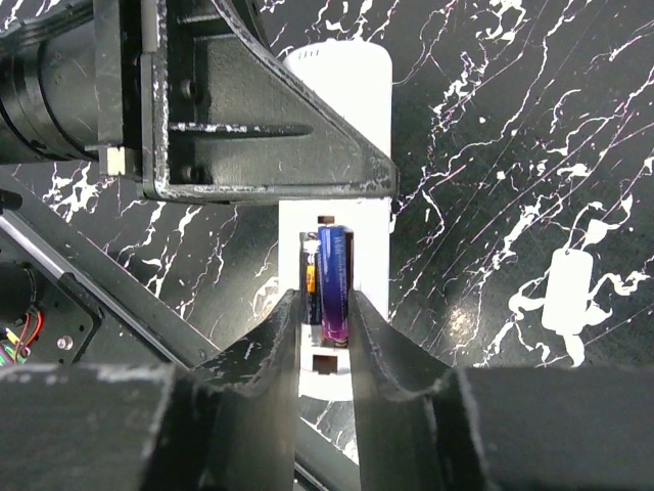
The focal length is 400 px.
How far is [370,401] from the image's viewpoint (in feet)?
0.304

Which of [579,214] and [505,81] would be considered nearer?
[579,214]

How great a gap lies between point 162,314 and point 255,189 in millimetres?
288

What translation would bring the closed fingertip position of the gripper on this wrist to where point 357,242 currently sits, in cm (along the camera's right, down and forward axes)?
(1.2, -2.2, 0.2)

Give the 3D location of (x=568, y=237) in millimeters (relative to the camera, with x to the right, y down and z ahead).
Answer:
(179, -9, 300)

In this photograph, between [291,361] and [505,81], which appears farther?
[505,81]

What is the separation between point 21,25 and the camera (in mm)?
155

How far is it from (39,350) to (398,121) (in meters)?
0.415

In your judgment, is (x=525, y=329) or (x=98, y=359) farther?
(x=98, y=359)

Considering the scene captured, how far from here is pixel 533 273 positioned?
30.3 cm

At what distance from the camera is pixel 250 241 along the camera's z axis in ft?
1.194

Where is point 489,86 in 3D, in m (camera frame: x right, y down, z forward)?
(0.130, -0.134, 0.326)

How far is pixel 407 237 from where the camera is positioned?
330 mm

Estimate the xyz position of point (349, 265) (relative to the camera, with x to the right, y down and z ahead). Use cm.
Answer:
(0.7, 0.6, 15.4)

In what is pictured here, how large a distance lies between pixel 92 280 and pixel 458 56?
0.409 metres

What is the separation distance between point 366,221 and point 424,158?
0.668 ft

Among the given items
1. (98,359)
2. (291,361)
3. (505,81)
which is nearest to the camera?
(291,361)

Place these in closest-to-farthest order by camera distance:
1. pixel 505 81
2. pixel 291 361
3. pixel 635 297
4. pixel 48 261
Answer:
1. pixel 291 361
2. pixel 635 297
3. pixel 505 81
4. pixel 48 261

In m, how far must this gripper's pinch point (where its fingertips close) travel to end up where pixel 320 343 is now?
0.017

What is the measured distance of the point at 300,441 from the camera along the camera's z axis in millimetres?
335

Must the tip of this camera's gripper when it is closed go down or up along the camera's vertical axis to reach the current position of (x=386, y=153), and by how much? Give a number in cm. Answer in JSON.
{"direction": "up", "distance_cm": 5.7}

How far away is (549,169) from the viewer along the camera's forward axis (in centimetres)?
30.8

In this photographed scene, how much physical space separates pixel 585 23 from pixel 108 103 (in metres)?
0.353

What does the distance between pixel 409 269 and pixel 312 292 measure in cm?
18.7

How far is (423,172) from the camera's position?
0.332 m

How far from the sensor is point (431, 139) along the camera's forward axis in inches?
13.12

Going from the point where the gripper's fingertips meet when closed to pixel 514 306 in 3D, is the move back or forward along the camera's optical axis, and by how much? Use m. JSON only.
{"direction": "forward", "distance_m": 0.155}
